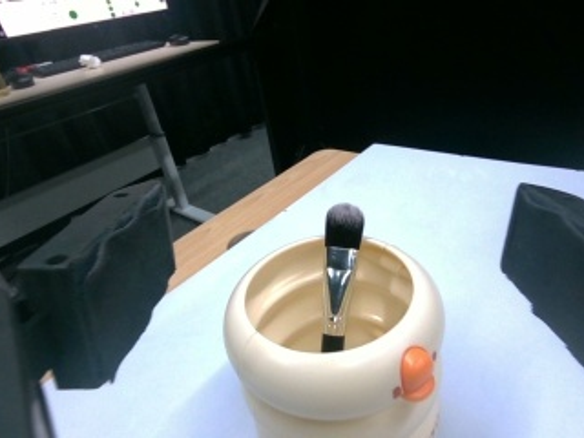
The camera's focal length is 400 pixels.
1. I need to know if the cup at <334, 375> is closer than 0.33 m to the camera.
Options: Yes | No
Yes
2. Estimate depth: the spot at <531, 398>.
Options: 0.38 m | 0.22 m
0.22 m
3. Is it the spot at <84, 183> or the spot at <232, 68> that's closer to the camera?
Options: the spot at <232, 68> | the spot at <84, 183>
the spot at <84, 183>
